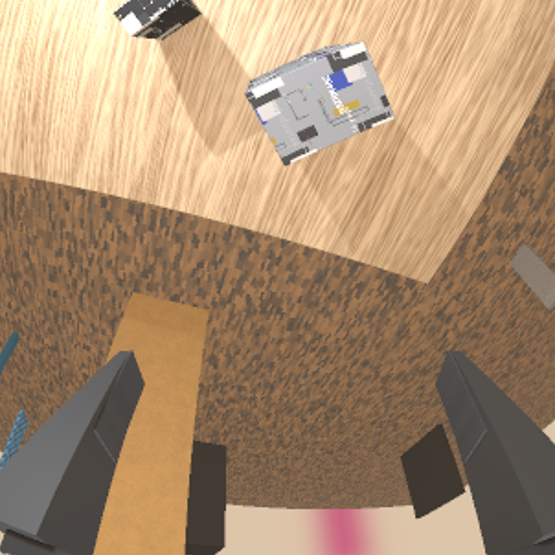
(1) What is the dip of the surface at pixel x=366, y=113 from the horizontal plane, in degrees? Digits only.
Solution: 0
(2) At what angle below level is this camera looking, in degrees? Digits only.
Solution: 54
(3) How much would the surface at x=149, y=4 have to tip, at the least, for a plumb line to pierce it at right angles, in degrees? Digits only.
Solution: 1
